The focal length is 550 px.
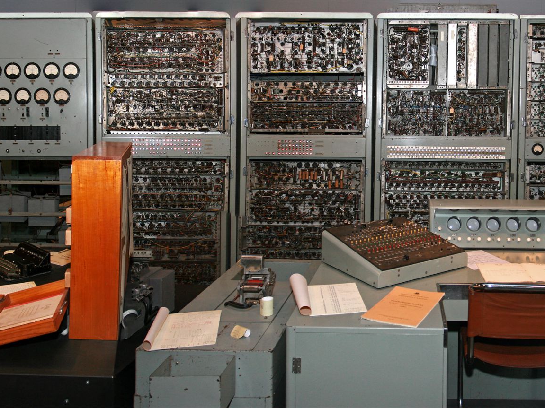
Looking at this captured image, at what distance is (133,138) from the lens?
4.54 m

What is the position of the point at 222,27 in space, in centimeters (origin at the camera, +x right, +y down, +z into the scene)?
(-38, -139, 441)

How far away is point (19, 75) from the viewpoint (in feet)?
15.3

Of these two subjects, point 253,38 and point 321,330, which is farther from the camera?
point 253,38

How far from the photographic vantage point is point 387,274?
7.21 ft

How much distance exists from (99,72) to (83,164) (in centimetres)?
290

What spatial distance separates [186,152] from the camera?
4.47 m

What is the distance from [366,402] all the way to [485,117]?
3.03 meters

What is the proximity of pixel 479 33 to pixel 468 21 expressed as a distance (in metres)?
0.13

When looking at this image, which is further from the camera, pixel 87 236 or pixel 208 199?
pixel 208 199

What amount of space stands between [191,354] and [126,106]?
3.21 meters

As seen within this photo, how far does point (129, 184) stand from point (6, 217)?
331 centimetres

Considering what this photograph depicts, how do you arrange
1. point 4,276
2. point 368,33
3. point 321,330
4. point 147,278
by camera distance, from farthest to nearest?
point 368,33, point 4,276, point 147,278, point 321,330

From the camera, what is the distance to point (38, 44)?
181 inches

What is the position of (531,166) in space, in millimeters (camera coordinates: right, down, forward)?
(2058, -299, 4137)

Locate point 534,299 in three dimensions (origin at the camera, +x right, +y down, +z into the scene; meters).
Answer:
(1.01, 0.37, 2.00)

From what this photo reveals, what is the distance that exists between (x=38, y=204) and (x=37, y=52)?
47.9 inches

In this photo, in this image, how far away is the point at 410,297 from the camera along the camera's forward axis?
80.5 inches

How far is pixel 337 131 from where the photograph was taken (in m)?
4.32

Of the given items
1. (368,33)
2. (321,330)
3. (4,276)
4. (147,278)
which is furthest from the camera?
(368,33)

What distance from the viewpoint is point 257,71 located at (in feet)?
14.4

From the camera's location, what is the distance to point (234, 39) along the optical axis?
435 centimetres

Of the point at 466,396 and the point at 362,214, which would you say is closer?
the point at 466,396
